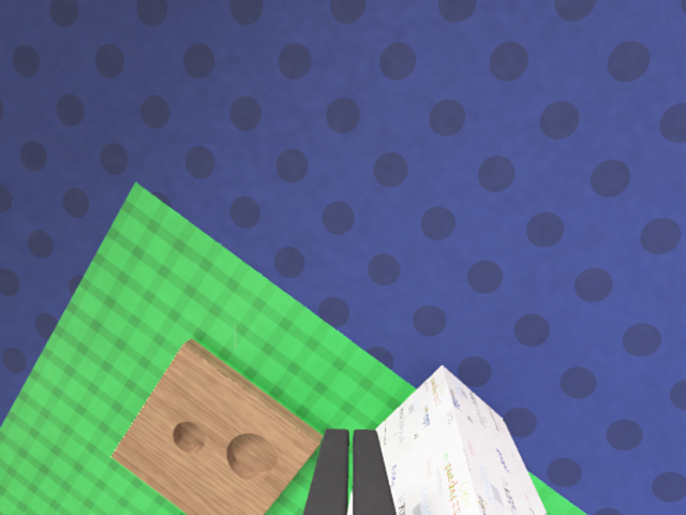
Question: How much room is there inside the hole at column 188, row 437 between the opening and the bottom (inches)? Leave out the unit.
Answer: 0.3

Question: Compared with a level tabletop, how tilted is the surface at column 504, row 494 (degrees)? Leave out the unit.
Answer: 90

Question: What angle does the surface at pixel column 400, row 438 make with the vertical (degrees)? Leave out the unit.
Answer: 0

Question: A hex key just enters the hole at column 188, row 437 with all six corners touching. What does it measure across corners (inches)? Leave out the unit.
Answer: 0.9

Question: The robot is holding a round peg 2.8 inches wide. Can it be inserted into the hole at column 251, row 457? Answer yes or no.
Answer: no

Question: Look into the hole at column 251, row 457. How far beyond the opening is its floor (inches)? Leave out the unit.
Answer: 0.3

